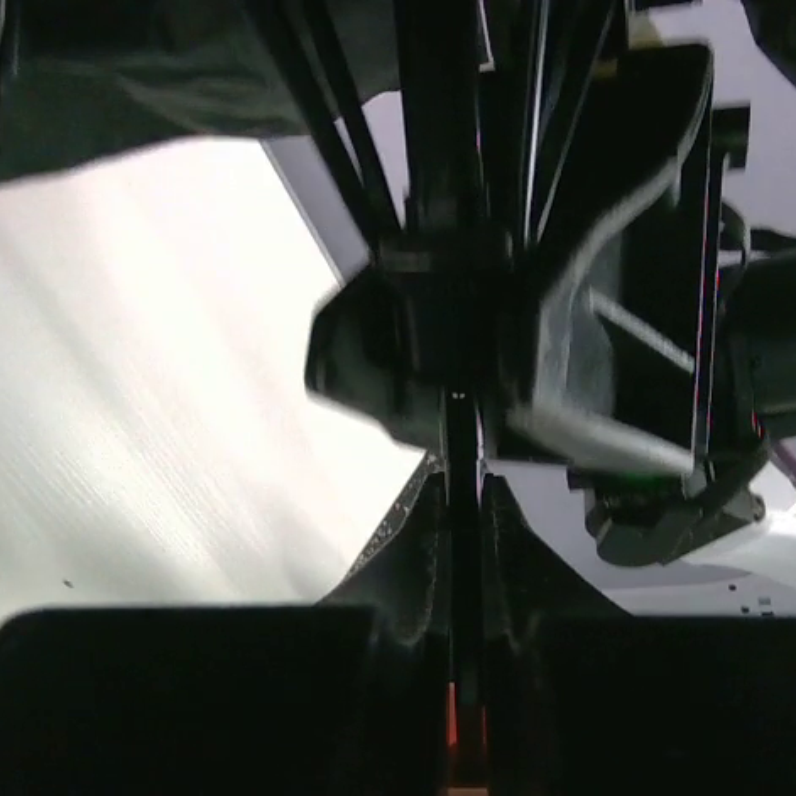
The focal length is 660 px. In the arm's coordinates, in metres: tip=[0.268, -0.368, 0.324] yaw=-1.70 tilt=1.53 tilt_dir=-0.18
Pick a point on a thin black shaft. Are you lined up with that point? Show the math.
Thin black shaft: pixel (462, 482)
Spot straight below the gripper: left of the picture
Error right in the picture ~ -0.023 m (as if seen from straight overhead; perspective puts the point's pixel right of the landing spot)
Error up in the picture ~ -0.013 m
Picture right, in the arm's axes = (cos(yaw), sin(yaw)) = (cos(-1.70), sin(-1.70)) = (-0.129, -0.992)
Picture up, in the arm's axes = (-sin(yaw), cos(yaw)) = (0.992, -0.129)
Move = error right * picture right + error up * picture up = -0.023 * (-0.129, -0.992) + (-0.013) * (0.992, -0.129) = (-0.010, 0.024) m
Goal = tip + move = (0.268, -0.368) + (-0.010, 0.024) = (0.258, -0.344) m
Length of the move = sqrt((-0.010)**2 + 0.024**2) = 0.026 m
Lined up (within 0.02 m)? 0.026 >= 0.02, so no
